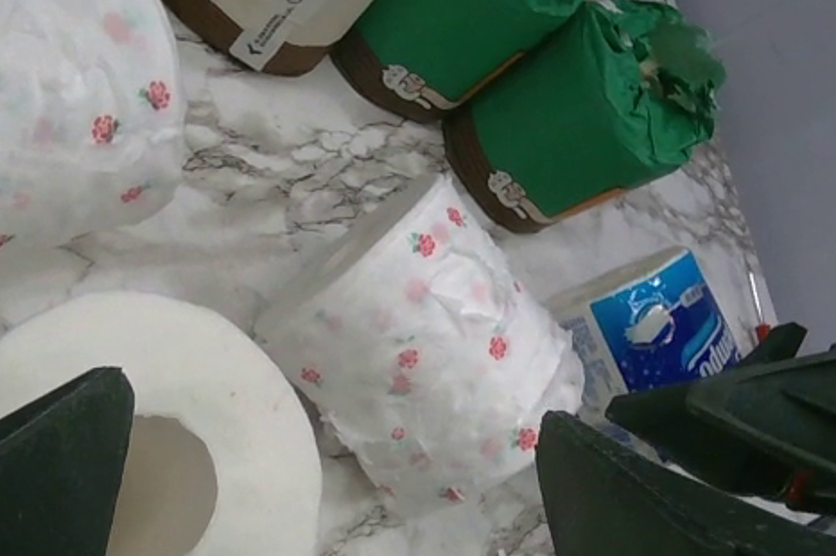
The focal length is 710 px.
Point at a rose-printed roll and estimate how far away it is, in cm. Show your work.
Location: (426, 354)
Edges: (335, 427), (520, 285)
Span in the image = √((520 − 335)² + (427 − 285)²) = 233 px
True span ≈ 10.3 cm
Depth = focal length × true span ÷ span in the image = 710 × 10.3 ÷ 233 = 31.4 cm
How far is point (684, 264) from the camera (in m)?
0.413
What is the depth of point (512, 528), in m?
0.418
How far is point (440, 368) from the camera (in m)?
0.288
